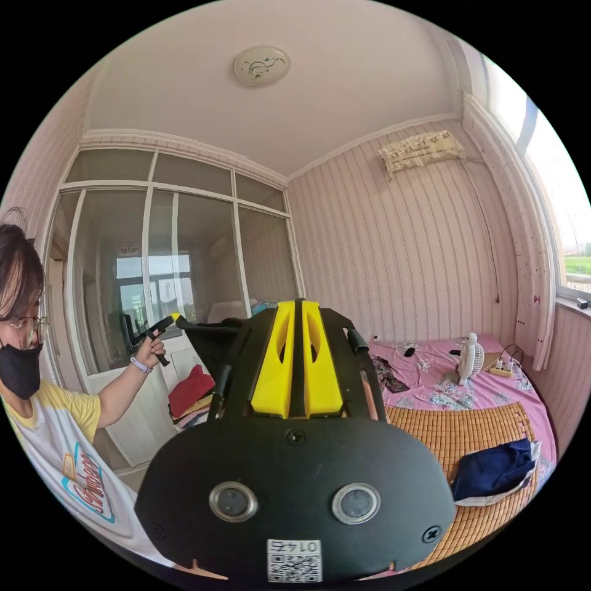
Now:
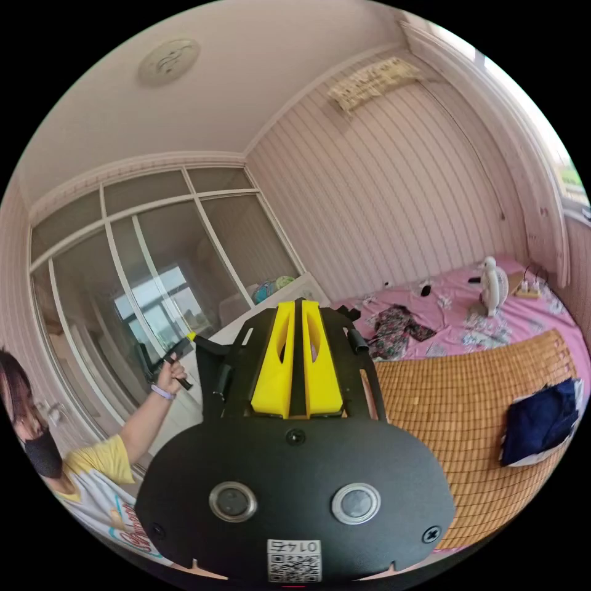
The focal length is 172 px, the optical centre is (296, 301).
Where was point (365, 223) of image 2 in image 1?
[373, 277]
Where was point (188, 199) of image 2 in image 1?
[228, 200]
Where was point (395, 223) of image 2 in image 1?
[399, 285]
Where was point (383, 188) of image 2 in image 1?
[399, 252]
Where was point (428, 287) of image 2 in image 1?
[412, 350]
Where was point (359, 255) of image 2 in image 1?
[359, 304]
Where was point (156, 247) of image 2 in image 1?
[183, 231]
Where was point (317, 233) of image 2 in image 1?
[328, 273]
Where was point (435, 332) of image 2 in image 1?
[408, 387]
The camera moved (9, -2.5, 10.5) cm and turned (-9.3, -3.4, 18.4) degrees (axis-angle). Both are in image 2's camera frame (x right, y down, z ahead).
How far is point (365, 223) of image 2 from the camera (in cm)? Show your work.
Match in image 1: (373, 277)
Lens distortion: too large to triangulate
Estimated depth ~ 152.0 cm
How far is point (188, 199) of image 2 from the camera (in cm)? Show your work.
Match in image 1: (228, 200)
Lens distortion: too large to triangulate
Estimated depth ~ 140.4 cm
